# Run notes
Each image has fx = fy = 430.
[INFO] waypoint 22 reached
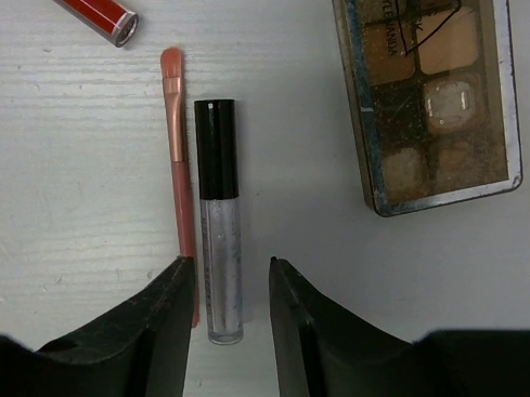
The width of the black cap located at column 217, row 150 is 0.013 metres.
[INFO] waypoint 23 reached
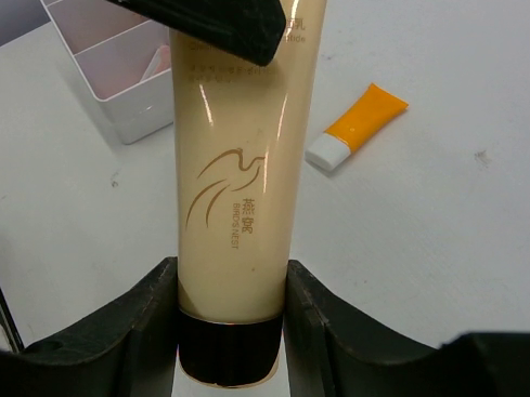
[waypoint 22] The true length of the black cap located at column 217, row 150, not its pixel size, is 0.034 metres.
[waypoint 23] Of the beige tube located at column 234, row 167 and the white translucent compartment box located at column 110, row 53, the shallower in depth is the beige tube.
